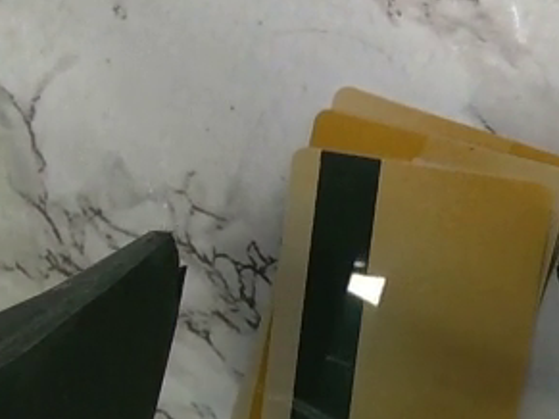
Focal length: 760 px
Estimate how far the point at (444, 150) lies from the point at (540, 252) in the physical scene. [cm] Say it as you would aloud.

Three centimetres.

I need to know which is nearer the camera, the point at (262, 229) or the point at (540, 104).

The point at (540, 104).

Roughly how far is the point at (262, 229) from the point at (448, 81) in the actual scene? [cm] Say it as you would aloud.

Five centimetres.

